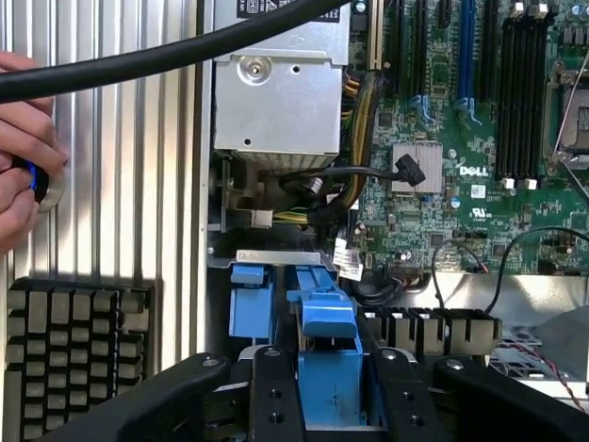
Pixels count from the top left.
Which one is deeper in the image, the black keyboard seen at (73, 360) or the spot at pixel (121, 406)?
=> It would be the black keyboard seen at (73, 360).
The disk seen at (327, 319) is it farther from camera than the spot at pixel (515, 23)? Return a boolean.
=> false
please estimate depth for the spot at pixel (421, 79)
No need to be exact.
=> About 13 in.
